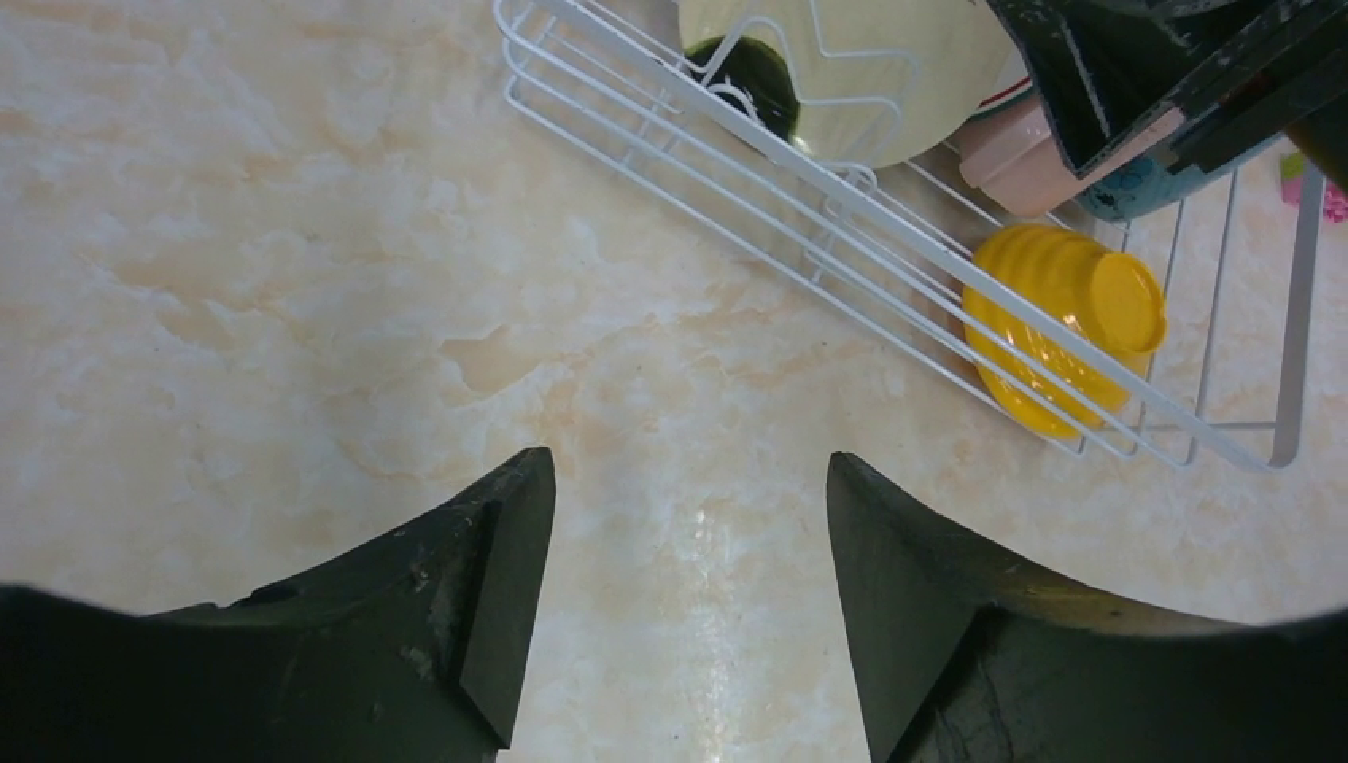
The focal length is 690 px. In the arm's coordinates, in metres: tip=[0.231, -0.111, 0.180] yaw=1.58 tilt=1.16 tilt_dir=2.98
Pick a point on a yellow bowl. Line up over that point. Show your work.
Yellow bowl: pixel (1088, 285)
Where the gripper would land: (551, 516)
Gap right in the picture ~ 0.250 m
Gap up in the picture ~ 0.116 m
Picture right, in the arm's axes = (cos(yaw), sin(yaw)) = (cos(1.58), sin(1.58)) = (-0.009, 1.000)
Picture up, in the arm's axes = (-sin(yaw), cos(yaw)) = (-1.000, -0.009)
Move = gap right * picture right + gap up * picture up = 0.250 * (-0.009, 1.000) + 0.116 * (-1.000, -0.009) = (-0.118, 0.249) m
Goal = tip + move = (0.231, -0.111) + (-0.118, 0.249) = (0.113, 0.138) m
Length of the move = sqrt((-0.118)**2 + 0.249**2) = 0.276 m
Lined up to begin with (within 0.02 m)? 0.276 >= 0.02, so no
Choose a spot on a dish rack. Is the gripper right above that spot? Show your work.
Dish rack: pixel (620, 91)
Where the gripper would land: (551, 516)
Gap right in the picture ~ 0.023 m
Gap up in the picture ~ 0.218 m
Picture right, in the arm's axes = (cos(yaw), sin(yaw)) = (cos(1.58), sin(1.58)) = (-0.009, 1.000)
Picture up, in the arm's axes = (-sin(yaw), cos(yaw)) = (-1.000, -0.009)
Move = gap right * picture right + gap up * picture up = 0.023 * (-0.009, 1.000) + 0.218 * (-1.000, -0.009) = (-0.218, 0.021) m
Goal = tip + move = (0.231, -0.111) + (-0.218, 0.021) = (0.013, -0.090) m
Length of the move = sqrt((-0.218)**2 + 0.021**2) = 0.219 m
Lined up (within 0.02 m)? 0.219 >= 0.02, so no
